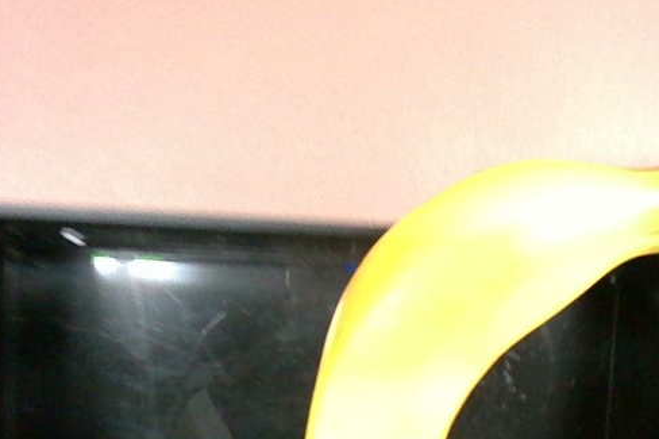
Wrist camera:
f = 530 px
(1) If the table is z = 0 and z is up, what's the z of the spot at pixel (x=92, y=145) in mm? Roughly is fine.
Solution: 0 mm.
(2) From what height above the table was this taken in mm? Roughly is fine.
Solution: 261 mm.
